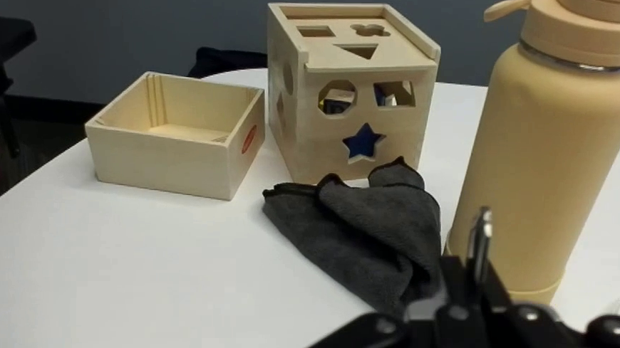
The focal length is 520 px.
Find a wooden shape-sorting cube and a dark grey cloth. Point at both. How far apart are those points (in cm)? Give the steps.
Wooden shape-sorting cube: pixel (353, 58), depth ~ 48.1 cm
Dark grey cloth: pixel (363, 230), depth ~ 44.7 cm
Gap in the image plane ~ 16.0 cm
Depth gap = 48.1 - 44.7 = 3.4 cm
Straight-line distance = sqrt(gap in the image plane**2 + depth gap**2) = sqrt(16.0**2 + 3.4**2) = 16.4 cm
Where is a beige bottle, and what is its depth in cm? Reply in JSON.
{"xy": [565, 92], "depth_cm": 29.2}
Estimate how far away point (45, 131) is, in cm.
194.7
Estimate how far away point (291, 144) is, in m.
0.531
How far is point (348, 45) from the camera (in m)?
0.511
